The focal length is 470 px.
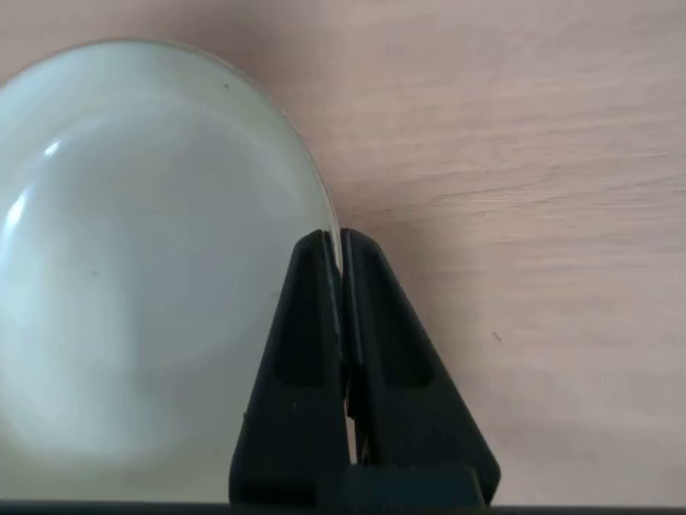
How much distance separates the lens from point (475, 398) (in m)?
0.137

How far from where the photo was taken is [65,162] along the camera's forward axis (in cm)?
15.0

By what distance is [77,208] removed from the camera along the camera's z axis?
151 millimetres

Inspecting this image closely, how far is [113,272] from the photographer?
151mm

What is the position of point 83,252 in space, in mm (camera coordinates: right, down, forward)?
(-88, -2, 151)

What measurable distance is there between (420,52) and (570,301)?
99 millimetres

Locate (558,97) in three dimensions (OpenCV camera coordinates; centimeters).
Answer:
(7.1, -5.3, 16.1)

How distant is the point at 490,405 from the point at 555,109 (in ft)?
0.321

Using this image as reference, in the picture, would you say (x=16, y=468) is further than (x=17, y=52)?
No

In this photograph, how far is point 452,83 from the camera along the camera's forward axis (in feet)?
0.543

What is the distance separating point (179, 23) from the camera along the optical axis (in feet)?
0.603

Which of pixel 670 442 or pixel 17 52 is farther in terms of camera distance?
pixel 17 52

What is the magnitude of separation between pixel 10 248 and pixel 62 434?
65 mm

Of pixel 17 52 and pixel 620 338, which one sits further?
pixel 17 52

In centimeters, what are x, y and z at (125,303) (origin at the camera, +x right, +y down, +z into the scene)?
(-7.2, 1.5, 15.0)

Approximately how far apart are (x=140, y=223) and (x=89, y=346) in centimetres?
4.4

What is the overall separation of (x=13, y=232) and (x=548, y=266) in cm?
17.4

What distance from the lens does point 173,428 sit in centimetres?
14.3

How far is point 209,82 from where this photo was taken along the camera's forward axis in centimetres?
13.8

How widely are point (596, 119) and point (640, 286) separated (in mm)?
55

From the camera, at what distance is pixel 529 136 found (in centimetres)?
15.8
